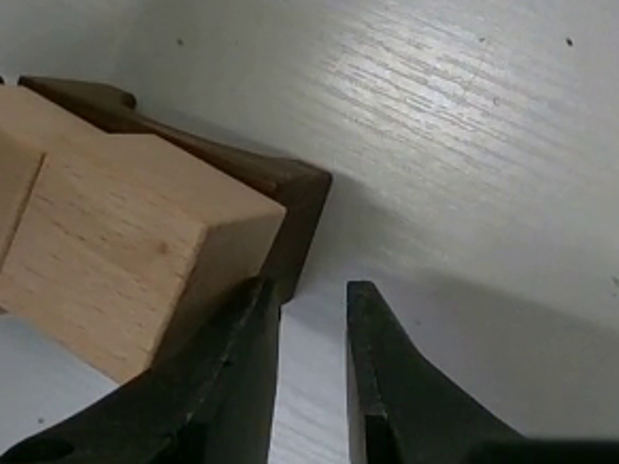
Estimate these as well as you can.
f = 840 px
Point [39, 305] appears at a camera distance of 13.2 centimeters.
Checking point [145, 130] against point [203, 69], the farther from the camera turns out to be point [203, 69].
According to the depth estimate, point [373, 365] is 10.2 centimeters from the camera.
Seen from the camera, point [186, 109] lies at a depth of 18.5 centimeters.
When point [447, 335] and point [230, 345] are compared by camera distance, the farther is point [447, 335].
